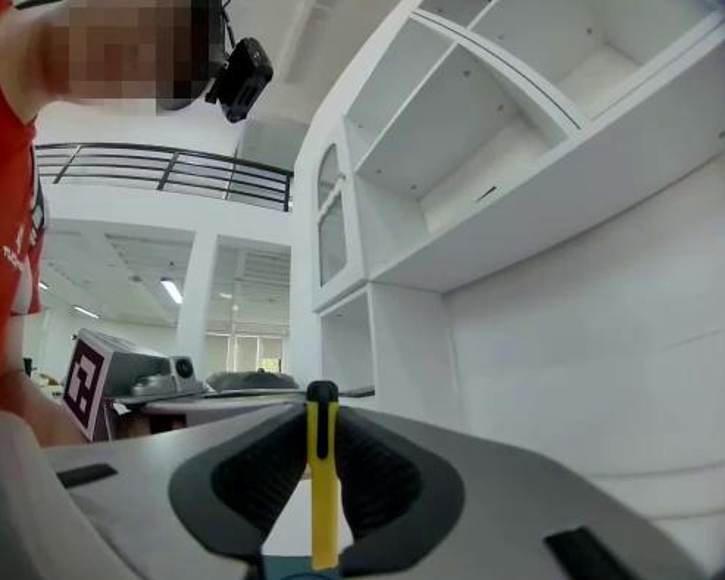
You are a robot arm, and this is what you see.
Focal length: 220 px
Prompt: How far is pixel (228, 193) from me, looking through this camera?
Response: 2.20 m

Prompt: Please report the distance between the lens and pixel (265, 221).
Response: 2.05 m

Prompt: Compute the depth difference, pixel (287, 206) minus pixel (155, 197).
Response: 0.97 m

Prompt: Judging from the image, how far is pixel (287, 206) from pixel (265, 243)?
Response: 0.71 m

